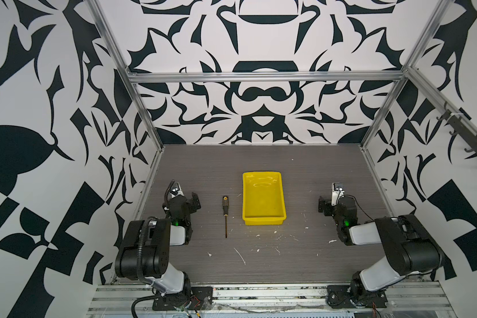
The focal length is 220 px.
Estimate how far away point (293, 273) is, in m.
0.808
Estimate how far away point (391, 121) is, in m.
1.051
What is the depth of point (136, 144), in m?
1.060
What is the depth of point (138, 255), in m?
0.428
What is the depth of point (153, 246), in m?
0.472
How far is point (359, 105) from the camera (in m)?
1.094
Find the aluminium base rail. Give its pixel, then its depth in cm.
(311, 294), 76.9 cm
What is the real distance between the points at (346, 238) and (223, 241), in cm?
47.4
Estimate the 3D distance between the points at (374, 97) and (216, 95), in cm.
76.4
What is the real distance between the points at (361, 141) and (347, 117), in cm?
22.0
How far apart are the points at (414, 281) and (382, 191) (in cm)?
42.9
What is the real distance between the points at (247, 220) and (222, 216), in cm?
13.7
